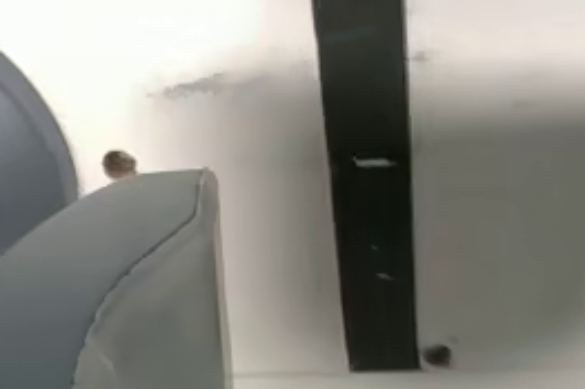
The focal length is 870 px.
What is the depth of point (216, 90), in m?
0.205
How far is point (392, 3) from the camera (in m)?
0.188
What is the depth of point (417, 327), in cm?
23.9
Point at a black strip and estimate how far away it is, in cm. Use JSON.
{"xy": [359, 81], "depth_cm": 20.0}
